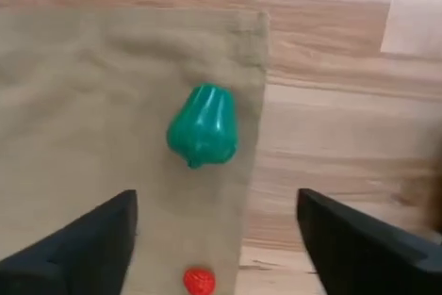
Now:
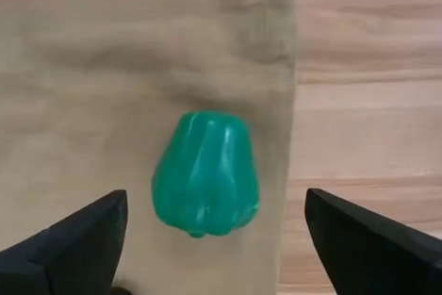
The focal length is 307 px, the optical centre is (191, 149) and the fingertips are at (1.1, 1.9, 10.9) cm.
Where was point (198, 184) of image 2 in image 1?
[198, 128]
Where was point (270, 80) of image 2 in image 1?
[249, 78]
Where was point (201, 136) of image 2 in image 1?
[205, 99]
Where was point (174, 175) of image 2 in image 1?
[183, 122]
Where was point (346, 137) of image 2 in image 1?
[294, 122]
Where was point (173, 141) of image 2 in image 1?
[185, 106]
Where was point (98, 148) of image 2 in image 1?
[132, 107]
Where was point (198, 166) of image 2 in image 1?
[200, 117]
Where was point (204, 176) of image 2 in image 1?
[203, 124]
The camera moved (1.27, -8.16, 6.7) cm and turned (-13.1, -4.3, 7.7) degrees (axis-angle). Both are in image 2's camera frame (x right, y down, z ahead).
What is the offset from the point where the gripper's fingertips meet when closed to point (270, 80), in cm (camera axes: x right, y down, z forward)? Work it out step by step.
Same point in image 1: (249, 78)
Lens distortion: small
With the camera's turn undone = (249, 78) rotated by (13.1, 4.3, -7.7) degrees = (263, -13)
Shift in y = -13 - 80 = -93 px
Pixels from centre = -13 - 149 = -162 px
Depth = (focal length * move down - pixels from centre * move ahead) / shift = (307 * (-8.16) - (-162) * 6.7) / (-93) = (-2505.12 - (-1085.4)) / (-93) = -1419.72 / (-93) = 15.3 cm
Right of the camera = (x - centre x) * depth / focal length = (270 - 191) * 15.3 / 307 = 3.9 cm
Down from the camera = (y - centre y) * depth / focal length = (80 - 149) * 15.3 / 307 = -3.4 cm
Offset = (right, down, depth) - fingertips = (3.9, -3.4, 15.3) - (1.1, 1.9, 10.9) = (2.8, -5.3, 4.4) cm
Between the fingers? no
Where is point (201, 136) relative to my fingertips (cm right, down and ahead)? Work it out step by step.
Same point in image 1: (205, 99)
Lens distortion: small
With the camera's turn undone = (205, 99) rotated by (13.1, 4.3, -7.7) degrees = (218, 19)
Shift in y = 19 - 136 = -117 px
Pixels from centre = 19 - 149 = -130 px
Depth = (focal length * move down - pixels from centre * move ahead) / shift = (307 * (-8.16) - (-130) * 6.7) / (-117) = (-2505.12 - (-871)) / (-117) = -1634.12 / (-117) = 14.0 cm
Right of the camera = (x - centre x) * depth / focal length = (201 - 191) * 14.0 / 307 = 0.5 cm
Down from the camera = (y - centre y) * depth / focal length = (136 - 149) * 14.0 / 307 = -0.6 cm
Offset = (right, down, depth) - fingertips = (0.5, -0.6, 14.0) - (1.1, 1.9, 10.9) = (-0.6, -2.5, 3.1) cm
Between the fingers? no
